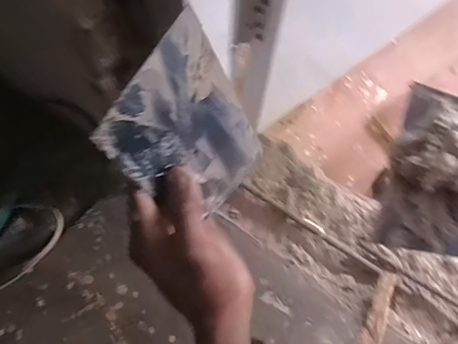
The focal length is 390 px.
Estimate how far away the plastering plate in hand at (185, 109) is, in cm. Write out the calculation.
Opposite edges: (197, 16), (98, 148)
Real size ≈ 11.8 cm
Size in the image = sqrt((197 - 98)^2 + (148 - 16)^2) = 165 px
Depth = focal length * real size / size in the image = 390 * 11.8 / 165 = 27.9 cm
